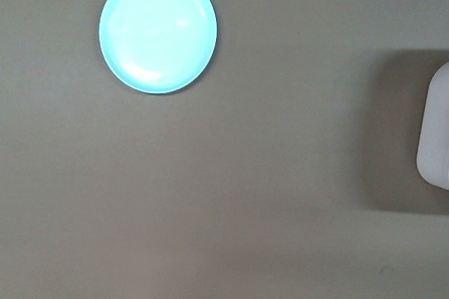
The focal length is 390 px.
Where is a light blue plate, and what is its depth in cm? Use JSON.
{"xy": [159, 16], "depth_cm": 61.1}
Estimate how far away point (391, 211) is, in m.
0.647
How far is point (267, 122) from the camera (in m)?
0.636
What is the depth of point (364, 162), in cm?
63.5
